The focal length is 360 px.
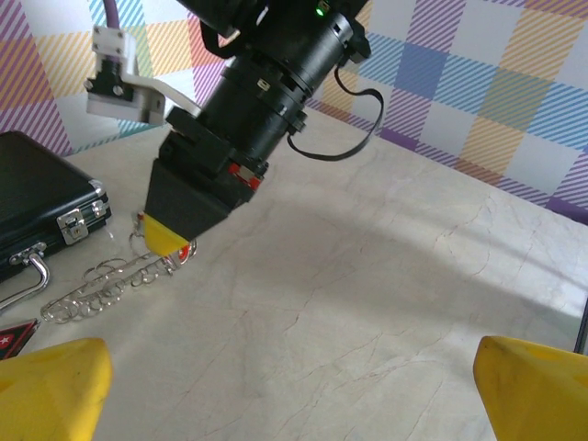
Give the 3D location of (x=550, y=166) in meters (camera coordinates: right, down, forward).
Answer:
(0.457, -0.096, 0.623)

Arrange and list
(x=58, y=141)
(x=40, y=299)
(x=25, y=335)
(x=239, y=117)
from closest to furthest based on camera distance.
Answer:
(x=239, y=117)
(x=25, y=335)
(x=40, y=299)
(x=58, y=141)

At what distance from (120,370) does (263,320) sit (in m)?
0.139

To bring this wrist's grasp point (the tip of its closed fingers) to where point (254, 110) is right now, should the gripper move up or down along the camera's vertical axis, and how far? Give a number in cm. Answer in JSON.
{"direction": "up", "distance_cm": 10.4}

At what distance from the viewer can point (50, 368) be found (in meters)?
0.074

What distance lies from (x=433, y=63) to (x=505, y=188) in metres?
0.276

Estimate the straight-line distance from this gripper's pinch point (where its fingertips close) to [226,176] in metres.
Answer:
0.141

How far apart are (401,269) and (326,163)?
10.09 inches

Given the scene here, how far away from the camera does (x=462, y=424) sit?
1.014ft

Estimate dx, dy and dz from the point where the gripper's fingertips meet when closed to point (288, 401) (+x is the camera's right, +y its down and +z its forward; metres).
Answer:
(-0.001, 0.121, 0.220)

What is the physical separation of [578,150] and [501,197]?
14.5 cm

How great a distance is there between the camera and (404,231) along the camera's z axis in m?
0.507

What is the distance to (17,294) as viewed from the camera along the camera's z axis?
36.0 centimetres

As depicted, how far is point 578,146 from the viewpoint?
58.6 cm

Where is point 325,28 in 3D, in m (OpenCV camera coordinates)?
(0.022, -0.116, 0.214)

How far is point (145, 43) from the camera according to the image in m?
0.626

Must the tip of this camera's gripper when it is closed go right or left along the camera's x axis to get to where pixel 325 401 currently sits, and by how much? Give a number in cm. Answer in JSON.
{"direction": "right", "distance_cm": 3.2}

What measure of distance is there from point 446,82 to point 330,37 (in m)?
0.558

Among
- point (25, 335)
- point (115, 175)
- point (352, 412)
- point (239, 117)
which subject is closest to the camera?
point (239, 117)

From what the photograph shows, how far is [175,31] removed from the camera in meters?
0.657

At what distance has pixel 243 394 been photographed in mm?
313

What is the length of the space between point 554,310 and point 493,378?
426 millimetres

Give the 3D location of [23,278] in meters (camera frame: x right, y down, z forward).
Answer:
(-0.284, 0.061, 0.383)

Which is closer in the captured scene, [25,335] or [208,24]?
[208,24]

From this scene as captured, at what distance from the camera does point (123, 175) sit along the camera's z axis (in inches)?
21.65

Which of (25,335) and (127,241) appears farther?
(127,241)
